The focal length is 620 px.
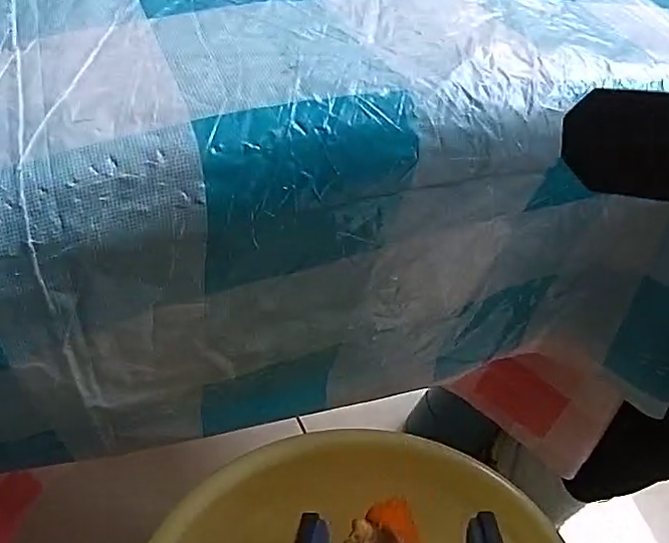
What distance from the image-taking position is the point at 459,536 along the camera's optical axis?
310mm

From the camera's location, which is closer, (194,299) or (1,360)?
(1,360)

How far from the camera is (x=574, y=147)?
0.329 feet

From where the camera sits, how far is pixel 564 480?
0.41 meters

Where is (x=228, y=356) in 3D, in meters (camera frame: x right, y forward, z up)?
(-0.033, 0.189, -0.026)

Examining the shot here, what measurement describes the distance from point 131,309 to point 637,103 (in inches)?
4.65

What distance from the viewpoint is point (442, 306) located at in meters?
0.23

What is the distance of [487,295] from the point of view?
244 mm

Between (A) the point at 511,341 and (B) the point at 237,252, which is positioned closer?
(B) the point at 237,252

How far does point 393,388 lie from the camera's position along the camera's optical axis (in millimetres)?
282

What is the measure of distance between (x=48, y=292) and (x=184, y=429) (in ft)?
0.37

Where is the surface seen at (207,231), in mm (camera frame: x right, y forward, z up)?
(-29, 139, 10)

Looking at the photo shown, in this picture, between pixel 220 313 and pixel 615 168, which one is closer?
pixel 615 168

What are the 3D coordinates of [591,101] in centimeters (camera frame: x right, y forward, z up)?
(4.3, 9.7, 3.0)

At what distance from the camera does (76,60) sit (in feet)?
0.48

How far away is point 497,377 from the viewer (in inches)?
14.59

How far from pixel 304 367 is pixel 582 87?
13.5 centimetres

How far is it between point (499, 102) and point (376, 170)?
0.139 ft

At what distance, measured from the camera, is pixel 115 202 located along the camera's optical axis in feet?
0.41

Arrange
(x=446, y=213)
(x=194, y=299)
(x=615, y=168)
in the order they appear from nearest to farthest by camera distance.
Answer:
(x=615, y=168) → (x=194, y=299) → (x=446, y=213)

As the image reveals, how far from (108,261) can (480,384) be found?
0.30 metres

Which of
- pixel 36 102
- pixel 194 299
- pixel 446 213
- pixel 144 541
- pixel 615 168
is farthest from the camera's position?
pixel 144 541

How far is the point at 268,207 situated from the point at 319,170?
0.01 metres
